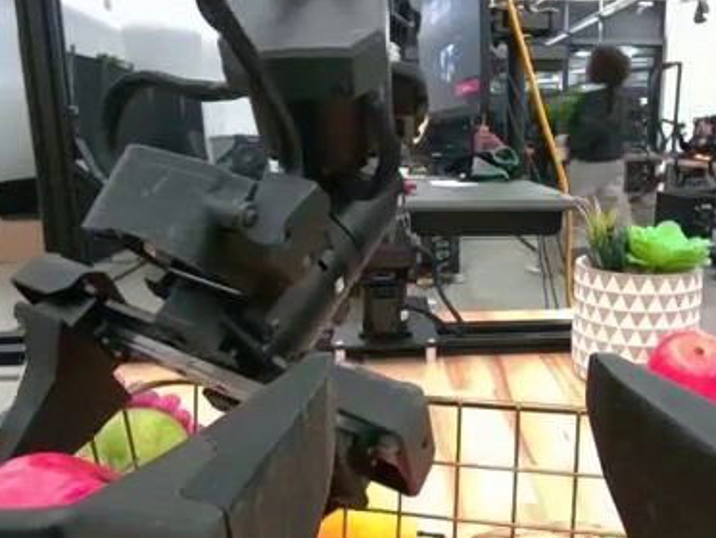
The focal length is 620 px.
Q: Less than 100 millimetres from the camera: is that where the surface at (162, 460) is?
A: Yes.
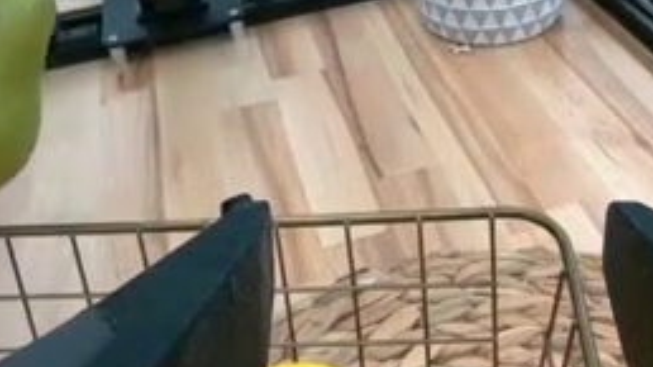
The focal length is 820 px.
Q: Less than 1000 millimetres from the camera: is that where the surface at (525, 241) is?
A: Yes.
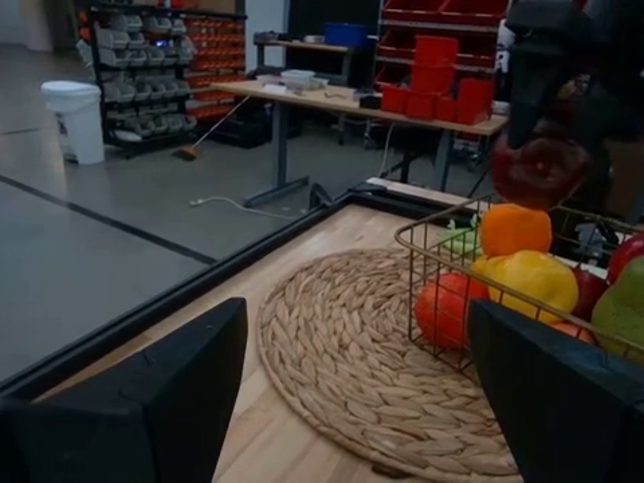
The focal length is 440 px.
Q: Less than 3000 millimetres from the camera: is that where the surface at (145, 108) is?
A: No.
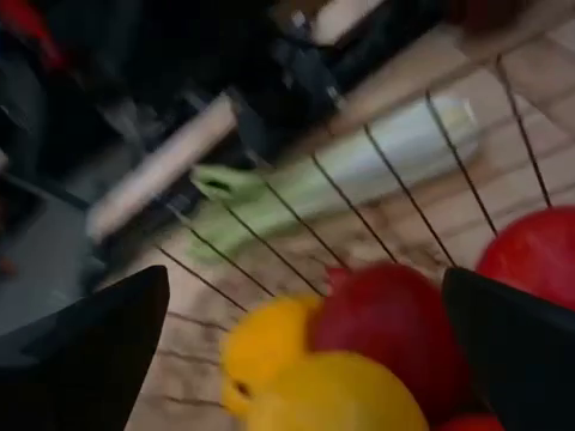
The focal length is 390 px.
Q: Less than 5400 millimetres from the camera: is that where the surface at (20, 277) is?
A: Yes.
